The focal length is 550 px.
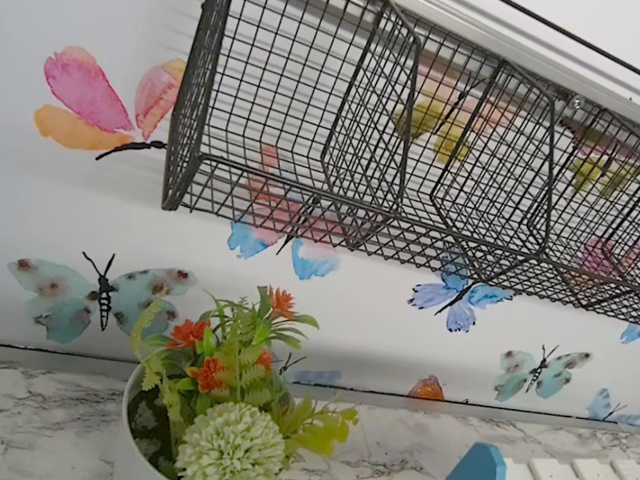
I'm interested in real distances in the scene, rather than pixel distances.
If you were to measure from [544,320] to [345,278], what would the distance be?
281 mm

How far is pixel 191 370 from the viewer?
1.264ft

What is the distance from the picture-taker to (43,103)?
0.428m

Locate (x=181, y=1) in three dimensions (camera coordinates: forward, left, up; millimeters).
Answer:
(399, 94, 156)

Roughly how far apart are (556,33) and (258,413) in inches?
14.54

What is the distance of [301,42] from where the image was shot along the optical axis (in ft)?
1.346

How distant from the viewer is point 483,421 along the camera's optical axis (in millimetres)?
712

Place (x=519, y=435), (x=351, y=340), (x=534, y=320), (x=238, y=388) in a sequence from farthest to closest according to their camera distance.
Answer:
(x=519, y=435) → (x=534, y=320) → (x=351, y=340) → (x=238, y=388)

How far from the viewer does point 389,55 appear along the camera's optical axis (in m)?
0.421

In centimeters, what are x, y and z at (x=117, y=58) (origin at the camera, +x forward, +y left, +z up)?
(41.6, 14.3, 12.2)

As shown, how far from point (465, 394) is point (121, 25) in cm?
57.5

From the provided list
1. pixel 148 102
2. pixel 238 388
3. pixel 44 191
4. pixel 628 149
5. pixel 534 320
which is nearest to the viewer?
pixel 238 388

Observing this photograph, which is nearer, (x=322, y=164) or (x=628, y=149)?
(x=322, y=164)

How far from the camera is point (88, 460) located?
0.477 meters

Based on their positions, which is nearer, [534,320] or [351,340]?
[351,340]

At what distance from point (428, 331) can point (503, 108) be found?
0.899 ft

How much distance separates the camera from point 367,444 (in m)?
0.606

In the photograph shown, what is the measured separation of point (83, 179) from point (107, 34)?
116mm

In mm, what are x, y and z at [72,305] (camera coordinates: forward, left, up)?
(537, 223, -56)

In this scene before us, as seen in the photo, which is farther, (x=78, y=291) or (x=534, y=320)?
(x=534, y=320)

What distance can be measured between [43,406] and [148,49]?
29.5cm

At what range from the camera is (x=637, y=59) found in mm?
481

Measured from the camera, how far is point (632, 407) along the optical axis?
83.1 cm
